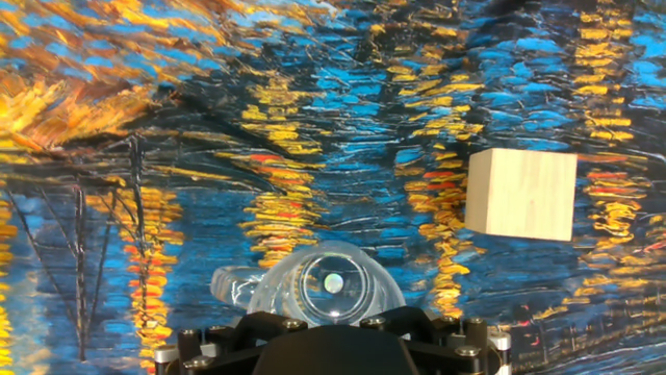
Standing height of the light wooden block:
2.3 inches.
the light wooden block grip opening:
3.0 inches.
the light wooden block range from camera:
13.1 inches.
